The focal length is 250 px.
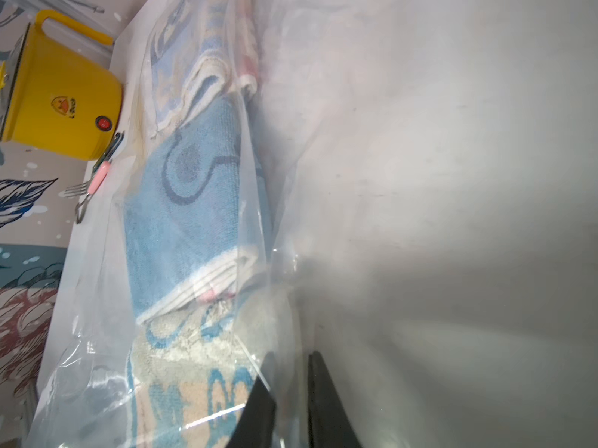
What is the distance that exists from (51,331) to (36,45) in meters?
0.482

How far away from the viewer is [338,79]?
0.458 feet

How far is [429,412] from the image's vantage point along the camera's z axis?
0.094 metres

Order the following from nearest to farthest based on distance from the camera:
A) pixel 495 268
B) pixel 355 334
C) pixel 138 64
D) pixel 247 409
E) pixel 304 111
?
pixel 247 409, pixel 495 268, pixel 355 334, pixel 304 111, pixel 138 64

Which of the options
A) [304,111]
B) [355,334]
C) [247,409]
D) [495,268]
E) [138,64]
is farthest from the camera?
[138,64]

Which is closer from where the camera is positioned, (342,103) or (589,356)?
(589,356)

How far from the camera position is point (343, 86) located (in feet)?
0.449

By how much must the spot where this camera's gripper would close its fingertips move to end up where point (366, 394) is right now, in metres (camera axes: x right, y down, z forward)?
(0.030, 0.018, 0.013)

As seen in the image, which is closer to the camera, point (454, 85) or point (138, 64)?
point (454, 85)

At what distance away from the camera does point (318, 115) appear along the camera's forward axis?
0.472ft

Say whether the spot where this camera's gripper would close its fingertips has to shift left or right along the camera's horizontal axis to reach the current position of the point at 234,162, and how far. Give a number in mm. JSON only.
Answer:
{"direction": "left", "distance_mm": 37}

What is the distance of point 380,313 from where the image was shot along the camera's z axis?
11.0cm

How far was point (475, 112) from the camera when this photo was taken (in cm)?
9.7

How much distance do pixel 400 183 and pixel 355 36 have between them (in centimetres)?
8.5

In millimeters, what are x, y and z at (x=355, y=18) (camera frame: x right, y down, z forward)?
(32, -107, 139)

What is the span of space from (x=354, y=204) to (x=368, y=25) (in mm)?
91

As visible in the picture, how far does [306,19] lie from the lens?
0.532ft

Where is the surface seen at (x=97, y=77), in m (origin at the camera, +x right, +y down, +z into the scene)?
(-0.328, -0.224, 0.399)

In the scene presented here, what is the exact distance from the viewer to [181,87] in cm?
20.6

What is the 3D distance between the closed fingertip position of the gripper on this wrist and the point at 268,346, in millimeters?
24

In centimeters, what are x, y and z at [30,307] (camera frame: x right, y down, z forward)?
(-58.8, 17.1, 53.7)

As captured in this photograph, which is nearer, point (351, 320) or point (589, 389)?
point (589, 389)

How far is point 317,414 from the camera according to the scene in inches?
2.62

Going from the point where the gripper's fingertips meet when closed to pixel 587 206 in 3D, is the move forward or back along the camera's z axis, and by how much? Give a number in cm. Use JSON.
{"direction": "back", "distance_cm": 1.9}

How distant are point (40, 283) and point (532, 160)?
2.661 feet
